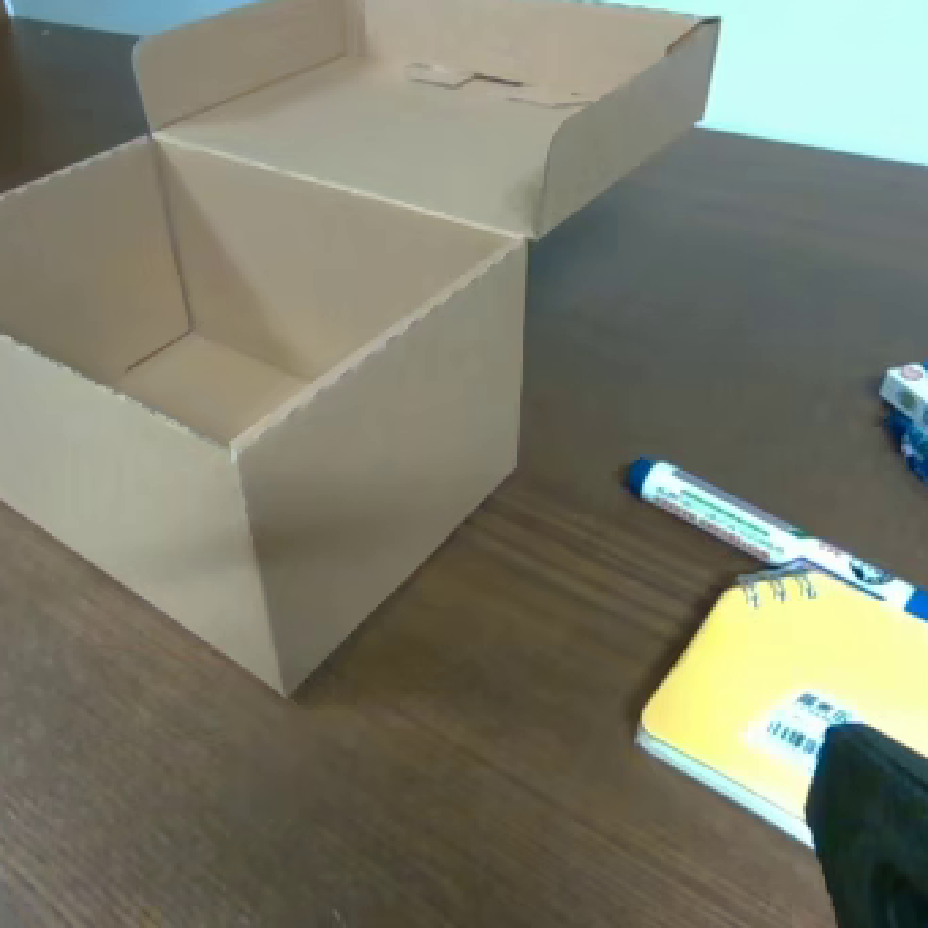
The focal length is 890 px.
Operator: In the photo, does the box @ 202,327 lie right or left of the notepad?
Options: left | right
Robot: left
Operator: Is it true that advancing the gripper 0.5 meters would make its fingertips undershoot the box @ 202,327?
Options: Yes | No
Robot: No
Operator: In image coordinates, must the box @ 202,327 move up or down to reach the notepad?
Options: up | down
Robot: down
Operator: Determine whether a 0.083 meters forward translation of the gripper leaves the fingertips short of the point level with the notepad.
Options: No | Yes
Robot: Yes
